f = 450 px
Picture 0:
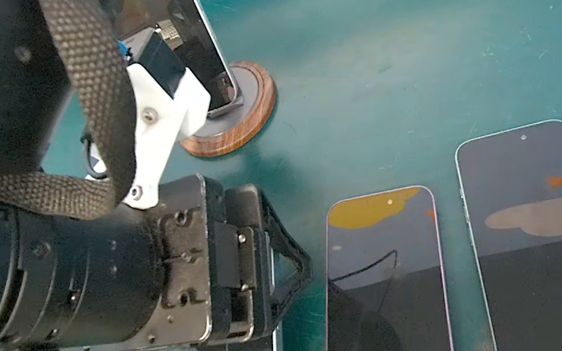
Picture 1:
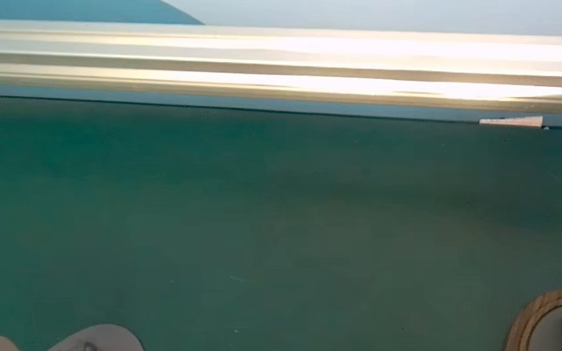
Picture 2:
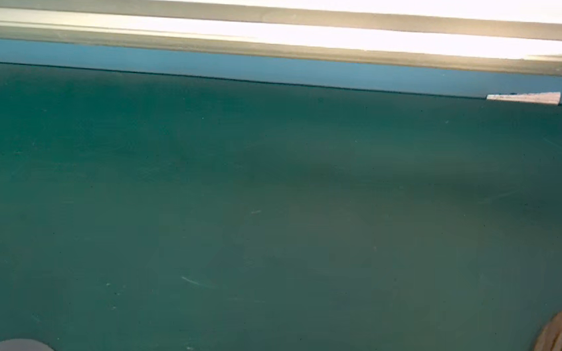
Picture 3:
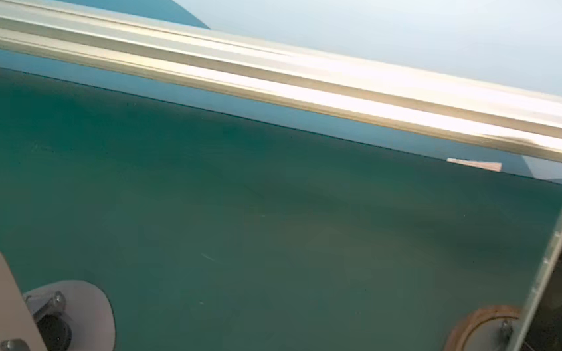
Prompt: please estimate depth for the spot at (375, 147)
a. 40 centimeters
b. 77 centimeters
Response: a

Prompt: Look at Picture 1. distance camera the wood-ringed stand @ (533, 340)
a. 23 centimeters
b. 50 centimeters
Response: a

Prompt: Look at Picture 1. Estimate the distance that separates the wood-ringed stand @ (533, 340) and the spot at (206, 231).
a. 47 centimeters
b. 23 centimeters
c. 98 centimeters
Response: b

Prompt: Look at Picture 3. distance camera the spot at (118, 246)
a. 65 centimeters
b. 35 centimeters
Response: b

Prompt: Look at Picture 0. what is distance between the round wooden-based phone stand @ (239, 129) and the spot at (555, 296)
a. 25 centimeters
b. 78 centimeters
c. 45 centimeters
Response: a

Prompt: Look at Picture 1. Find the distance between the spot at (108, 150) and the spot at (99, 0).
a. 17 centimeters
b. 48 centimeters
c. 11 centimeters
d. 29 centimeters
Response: c

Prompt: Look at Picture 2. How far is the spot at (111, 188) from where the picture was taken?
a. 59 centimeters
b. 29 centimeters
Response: b

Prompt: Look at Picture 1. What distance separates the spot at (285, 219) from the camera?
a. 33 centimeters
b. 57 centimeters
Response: a

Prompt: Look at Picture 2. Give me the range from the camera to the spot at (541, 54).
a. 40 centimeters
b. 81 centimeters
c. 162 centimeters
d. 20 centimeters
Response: d

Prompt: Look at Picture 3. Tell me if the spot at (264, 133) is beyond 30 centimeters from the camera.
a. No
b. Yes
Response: b

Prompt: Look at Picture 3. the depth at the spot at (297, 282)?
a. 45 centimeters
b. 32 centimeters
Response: b

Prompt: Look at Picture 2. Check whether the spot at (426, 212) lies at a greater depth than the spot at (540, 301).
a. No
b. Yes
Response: b

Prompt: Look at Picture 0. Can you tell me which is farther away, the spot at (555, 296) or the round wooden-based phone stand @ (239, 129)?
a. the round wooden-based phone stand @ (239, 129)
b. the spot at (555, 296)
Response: a

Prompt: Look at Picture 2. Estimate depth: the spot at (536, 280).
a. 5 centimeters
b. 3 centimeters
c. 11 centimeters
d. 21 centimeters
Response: d

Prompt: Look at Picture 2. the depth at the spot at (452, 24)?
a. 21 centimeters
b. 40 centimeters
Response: a

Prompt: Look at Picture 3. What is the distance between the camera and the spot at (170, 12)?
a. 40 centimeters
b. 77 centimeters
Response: a

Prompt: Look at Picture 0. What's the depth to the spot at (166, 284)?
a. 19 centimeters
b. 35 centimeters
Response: a

